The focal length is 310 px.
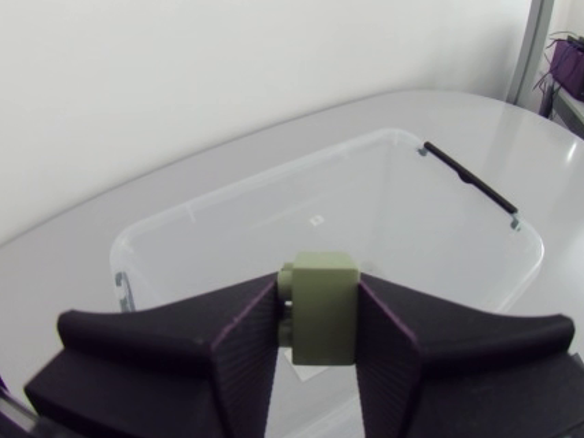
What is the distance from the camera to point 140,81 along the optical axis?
1.421 feet

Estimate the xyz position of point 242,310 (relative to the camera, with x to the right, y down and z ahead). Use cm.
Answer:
(-1.1, 2.0, 6.4)

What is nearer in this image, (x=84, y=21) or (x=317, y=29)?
(x=84, y=21)

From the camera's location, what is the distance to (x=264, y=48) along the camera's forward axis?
508 millimetres

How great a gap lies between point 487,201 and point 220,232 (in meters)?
0.22

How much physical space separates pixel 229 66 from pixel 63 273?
0.45 meters

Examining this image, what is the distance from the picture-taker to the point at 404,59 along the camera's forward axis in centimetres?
69.1

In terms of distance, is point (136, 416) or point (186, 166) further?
point (186, 166)

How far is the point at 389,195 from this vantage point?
0.31 meters

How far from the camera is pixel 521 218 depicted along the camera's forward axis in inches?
7.77

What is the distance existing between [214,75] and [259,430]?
1.781 ft

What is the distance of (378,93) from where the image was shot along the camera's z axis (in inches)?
28.57

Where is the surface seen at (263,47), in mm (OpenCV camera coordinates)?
(-58, -313, 505)

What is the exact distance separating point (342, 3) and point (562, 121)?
1.13 meters

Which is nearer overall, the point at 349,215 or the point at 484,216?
the point at 484,216

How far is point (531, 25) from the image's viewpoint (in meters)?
0.53

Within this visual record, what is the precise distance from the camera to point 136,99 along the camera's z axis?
0.45m
